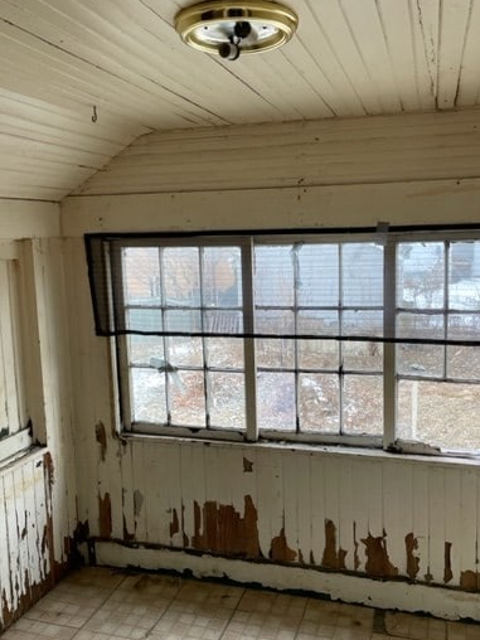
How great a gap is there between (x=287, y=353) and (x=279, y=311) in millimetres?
218

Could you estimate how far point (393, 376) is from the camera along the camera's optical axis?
2.94 metres

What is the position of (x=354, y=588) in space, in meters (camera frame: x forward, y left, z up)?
(3.12, -0.58, -1.35)

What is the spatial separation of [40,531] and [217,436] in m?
1.05

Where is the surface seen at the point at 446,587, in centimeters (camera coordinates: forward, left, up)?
(297, -99, -128)

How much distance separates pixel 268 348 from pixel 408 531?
43.9 inches

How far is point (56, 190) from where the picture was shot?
124 inches

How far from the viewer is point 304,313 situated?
3.00 metres

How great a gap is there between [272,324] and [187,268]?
1.72 feet

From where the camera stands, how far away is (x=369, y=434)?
3.07 meters

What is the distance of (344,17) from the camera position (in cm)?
150

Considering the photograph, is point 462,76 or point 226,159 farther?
point 226,159

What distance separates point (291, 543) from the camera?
3200 mm

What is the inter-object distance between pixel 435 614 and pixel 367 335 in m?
1.39

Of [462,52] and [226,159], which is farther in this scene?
[226,159]

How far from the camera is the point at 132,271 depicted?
327 cm

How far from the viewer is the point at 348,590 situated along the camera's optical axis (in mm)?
3128

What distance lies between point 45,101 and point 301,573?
2.52 meters

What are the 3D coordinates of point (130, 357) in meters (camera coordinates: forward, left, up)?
(3.40, 0.60, -0.20)

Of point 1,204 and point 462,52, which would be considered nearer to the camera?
point 462,52

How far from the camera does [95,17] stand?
145cm
